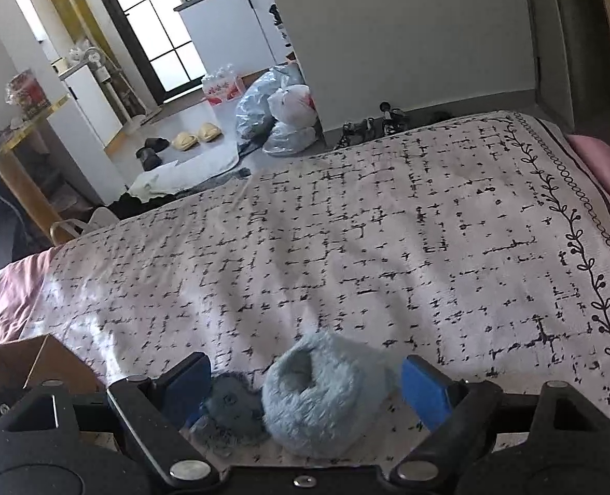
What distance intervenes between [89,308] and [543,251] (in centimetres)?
57.2

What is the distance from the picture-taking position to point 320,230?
1.464 feet

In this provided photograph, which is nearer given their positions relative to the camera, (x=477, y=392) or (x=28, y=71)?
(x=477, y=392)

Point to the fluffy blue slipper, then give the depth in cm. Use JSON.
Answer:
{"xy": [326, 396], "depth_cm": 22.6}

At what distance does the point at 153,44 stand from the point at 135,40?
16.9cm

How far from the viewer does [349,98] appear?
1.404 meters

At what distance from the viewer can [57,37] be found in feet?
7.644

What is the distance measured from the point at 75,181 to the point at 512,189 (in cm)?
183.8

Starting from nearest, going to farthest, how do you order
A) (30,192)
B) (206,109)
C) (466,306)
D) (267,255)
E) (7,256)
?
(466,306), (267,255), (30,192), (7,256), (206,109)

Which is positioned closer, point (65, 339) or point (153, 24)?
point (65, 339)

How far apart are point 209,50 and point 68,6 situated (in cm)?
146.5

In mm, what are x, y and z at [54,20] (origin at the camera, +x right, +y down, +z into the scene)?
(-2061, -1911, 2282)

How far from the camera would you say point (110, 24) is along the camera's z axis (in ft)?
8.336

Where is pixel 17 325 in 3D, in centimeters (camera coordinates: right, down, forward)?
(-54.5, 14.0, 57.3)

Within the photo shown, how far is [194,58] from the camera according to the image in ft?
9.377

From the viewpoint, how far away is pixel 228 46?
233.9cm

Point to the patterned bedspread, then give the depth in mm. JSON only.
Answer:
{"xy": [372, 236], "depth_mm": 405}

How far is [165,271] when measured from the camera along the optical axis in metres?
0.501

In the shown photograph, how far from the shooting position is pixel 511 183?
36.5 centimetres
